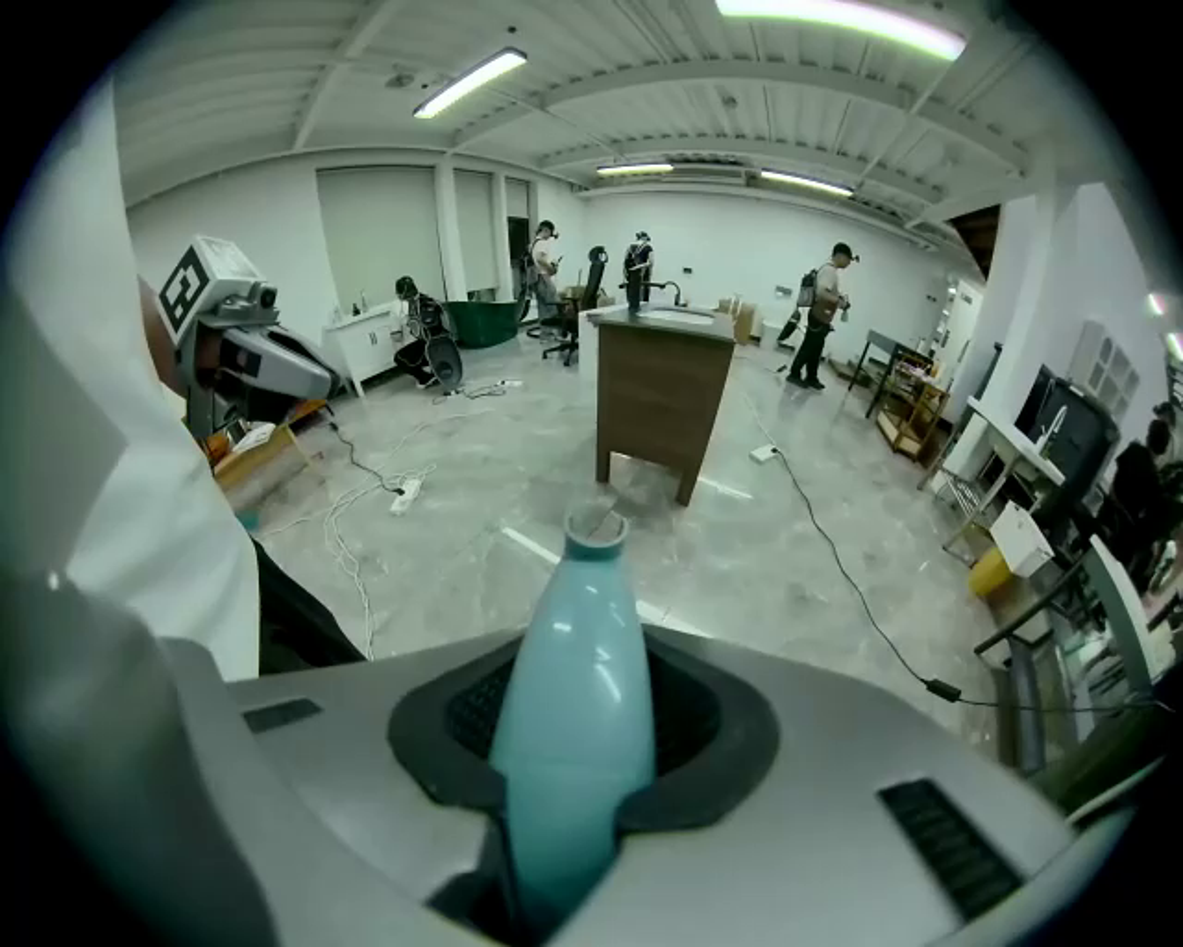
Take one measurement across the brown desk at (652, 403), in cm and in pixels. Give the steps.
Physical size ≈ 45.9 cm
Edge pixels: (596, 396), (717, 411)
Size in pixels = sqrt((717 - 596)^2 + (411 - 396)^2) = 122 px
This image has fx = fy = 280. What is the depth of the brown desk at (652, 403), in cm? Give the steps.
Distance from the camera = focal length * physical size / size in pixels = 280 * 45.9 / 122 = 105.3 cm
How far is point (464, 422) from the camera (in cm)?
186.9
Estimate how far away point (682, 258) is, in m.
4.03
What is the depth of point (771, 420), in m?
1.95
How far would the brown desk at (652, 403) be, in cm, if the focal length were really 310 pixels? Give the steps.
Distance from the camera = focal length * physical size / size in pixels = 310 * 45.9 / 122 = 116.6 cm
